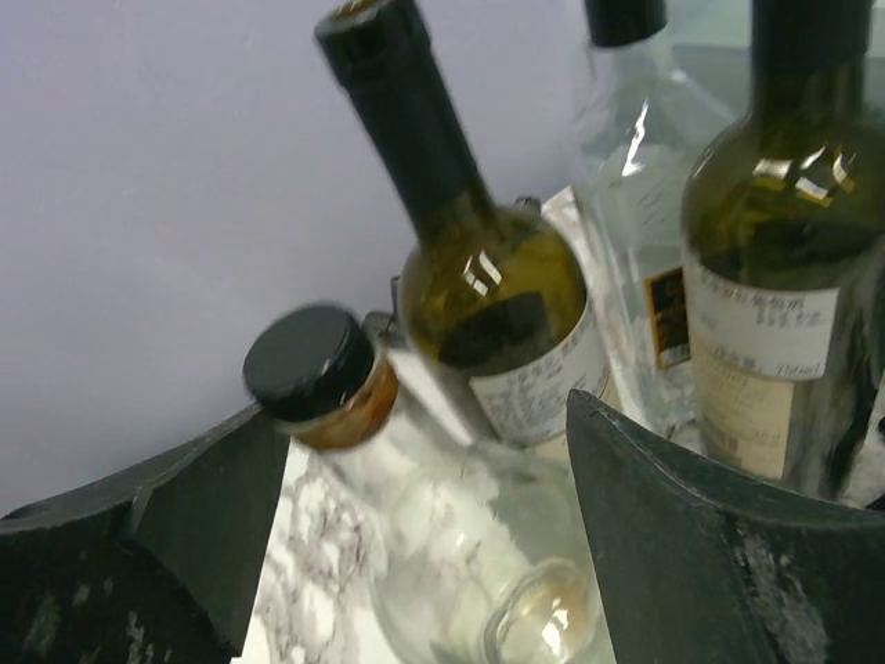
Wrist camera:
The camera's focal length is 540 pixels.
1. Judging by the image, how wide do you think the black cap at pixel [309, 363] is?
2.6 cm
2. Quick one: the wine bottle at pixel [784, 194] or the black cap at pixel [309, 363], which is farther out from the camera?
The wine bottle
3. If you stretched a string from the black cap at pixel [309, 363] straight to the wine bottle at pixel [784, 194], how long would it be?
14.8 cm
